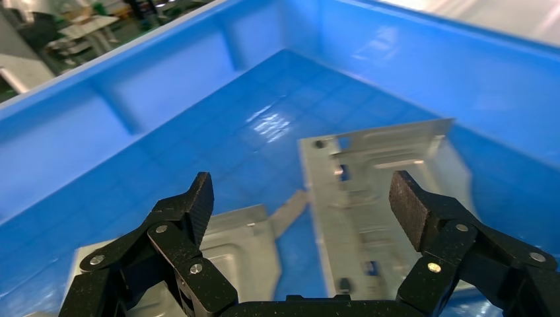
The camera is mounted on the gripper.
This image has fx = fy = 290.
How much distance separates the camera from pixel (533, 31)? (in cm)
approx. 31.3 cm

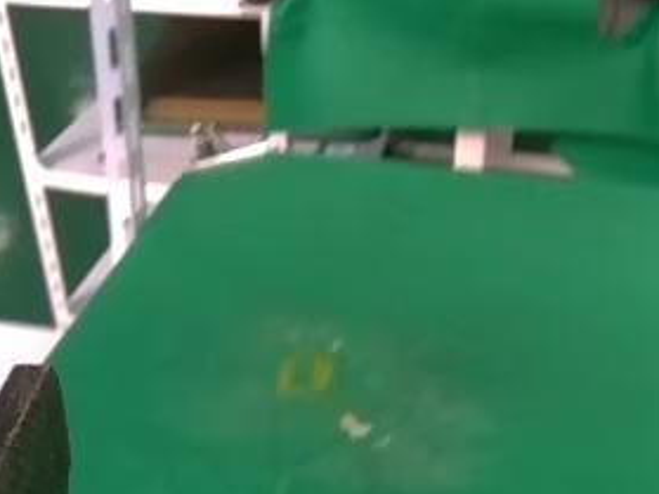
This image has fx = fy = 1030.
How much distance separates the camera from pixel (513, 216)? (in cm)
approx. 80.5 cm

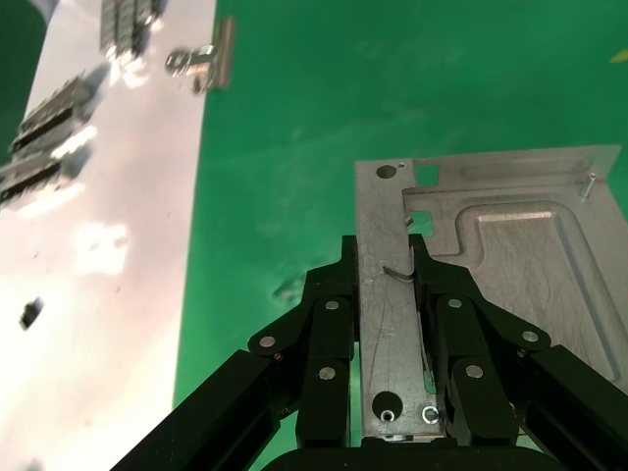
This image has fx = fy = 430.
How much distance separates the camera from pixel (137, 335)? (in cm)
approx. 52.0 cm

